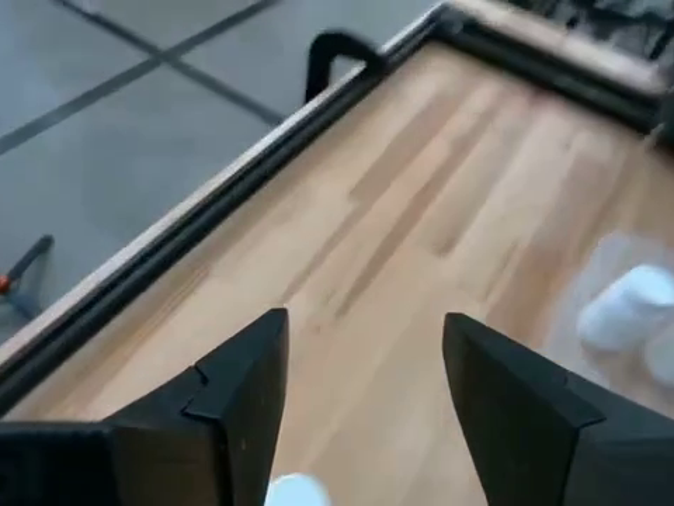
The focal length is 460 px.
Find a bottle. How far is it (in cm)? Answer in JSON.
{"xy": [624, 315], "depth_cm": 35.5}
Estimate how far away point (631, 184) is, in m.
0.532
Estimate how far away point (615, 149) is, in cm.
57.0
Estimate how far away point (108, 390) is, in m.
0.338
